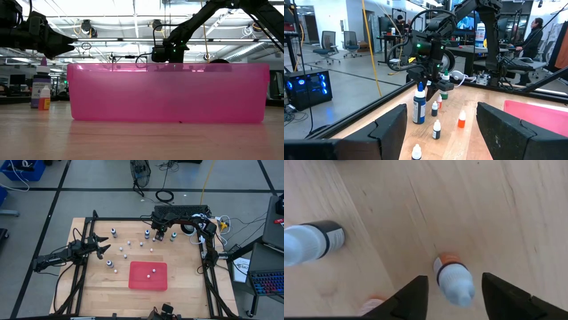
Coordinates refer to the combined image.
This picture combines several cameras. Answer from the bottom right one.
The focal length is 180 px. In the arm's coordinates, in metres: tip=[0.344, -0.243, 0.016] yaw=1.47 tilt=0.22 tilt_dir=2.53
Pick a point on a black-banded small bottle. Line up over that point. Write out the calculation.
Black-banded small bottle: pixel (304, 244)
Spot straight below the gripper: (454, 279)
Gap right in the image ≈ -0.069 m
Gap up in the image ≈ 0.024 m
Image right, in the arm's axes = (cos(yaw), sin(yaw)) = (cos(1.47), sin(1.47)) = (0.101, 0.995)
Image up, in the arm's axes = (-sin(yaw), cos(yaw)) = (-0.995, 0.101)
Move = gap right * image right + gap up * image up = -0.069 * (0.101, 0.995) + 0.024 * (-0.995, 0.101) = (-0.031, -0.066) m
Goal = tip + move = (0.344, -0.243) + (-0.031, -0.066) = (0.313, -0.309) m
Distance to move = sqrt((-0.031)^2 + (-0.066)^2) = 0.073 m
Lined up before the move (within 0.02 m)? 0.073 >= 0.02, so no
